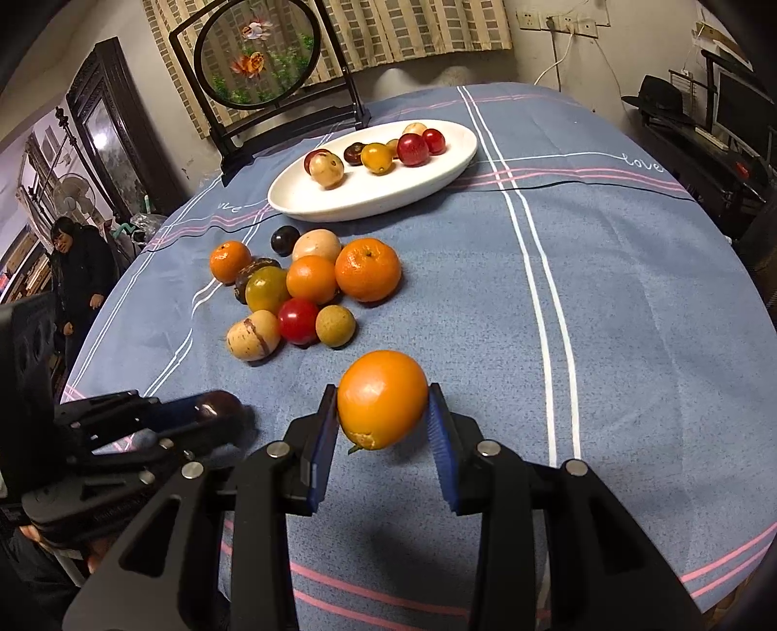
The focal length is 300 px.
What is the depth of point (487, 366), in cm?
15.4
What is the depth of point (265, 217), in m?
0.359
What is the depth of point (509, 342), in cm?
15.6
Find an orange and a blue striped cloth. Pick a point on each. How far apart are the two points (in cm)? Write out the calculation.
Orange: pixel (382, 405), depth ≈ 10.0 cm
Blue striped cloth: pixel (607, 300), depth ≈ 14.9 cm
Gap across the image ≈ 14.6 cm
Depth gap = 14.9 - 10.0 = 4.9 cm
Distance = sqrt(gap across the image^2 + depth gap^2) = sqrt(14.6^2 + 4.9^2) = 15.4 cm
